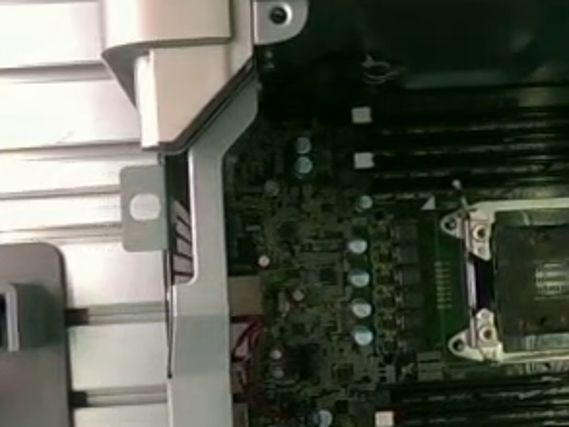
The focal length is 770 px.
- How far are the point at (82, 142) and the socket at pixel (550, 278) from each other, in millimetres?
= 231
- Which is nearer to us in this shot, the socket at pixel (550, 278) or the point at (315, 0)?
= point at (315, 0)
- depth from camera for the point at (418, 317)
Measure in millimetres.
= 349
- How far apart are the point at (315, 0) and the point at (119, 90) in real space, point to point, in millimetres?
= 185
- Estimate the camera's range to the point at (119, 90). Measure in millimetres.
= 377
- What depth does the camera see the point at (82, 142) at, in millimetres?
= 375
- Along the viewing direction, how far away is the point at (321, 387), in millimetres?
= 350
